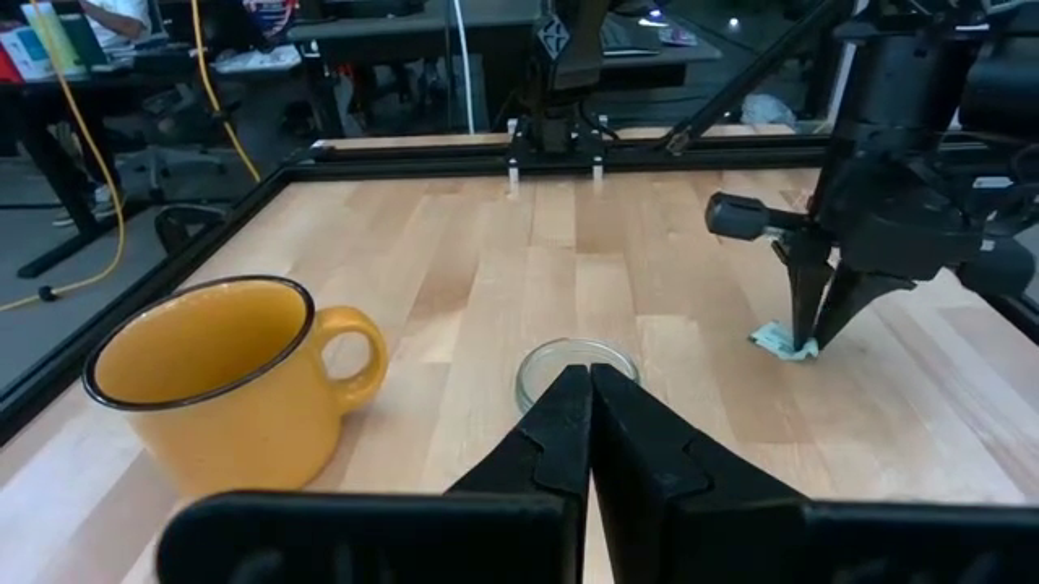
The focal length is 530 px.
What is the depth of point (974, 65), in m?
0.26
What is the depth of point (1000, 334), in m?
0.40
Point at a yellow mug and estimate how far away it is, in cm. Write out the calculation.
Location: (206, 365)
Opposite edges: (172, 297), (327, 458)
Apparent size = √((327 − 172)² + (458 − 297)²) = 223 px
True size ≈ 13.4 cm
Depth = focal length × true size / apparent size = 530 × 13.4 / 223 = 31.8 cm
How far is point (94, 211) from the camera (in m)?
2.71
